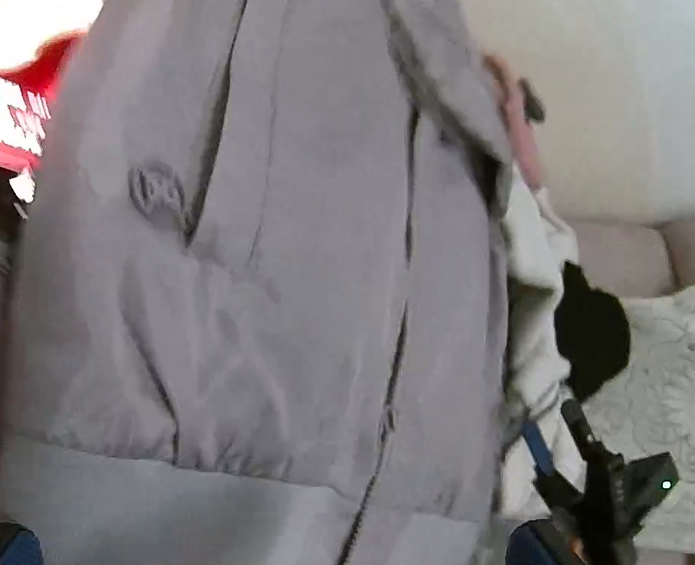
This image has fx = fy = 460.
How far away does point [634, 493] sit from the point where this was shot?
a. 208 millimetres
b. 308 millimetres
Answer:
b. 308 millimetres
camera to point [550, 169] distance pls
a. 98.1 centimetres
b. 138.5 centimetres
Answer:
a. 98.1 centimetres
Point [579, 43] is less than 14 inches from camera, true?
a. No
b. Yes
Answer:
a. No
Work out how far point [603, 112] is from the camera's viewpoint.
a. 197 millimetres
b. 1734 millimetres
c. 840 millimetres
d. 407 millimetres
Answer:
c. 840 millimetres
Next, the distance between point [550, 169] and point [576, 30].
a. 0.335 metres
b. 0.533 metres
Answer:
a. 0.335 metres
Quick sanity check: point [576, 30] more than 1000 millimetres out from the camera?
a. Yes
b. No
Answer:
b. No
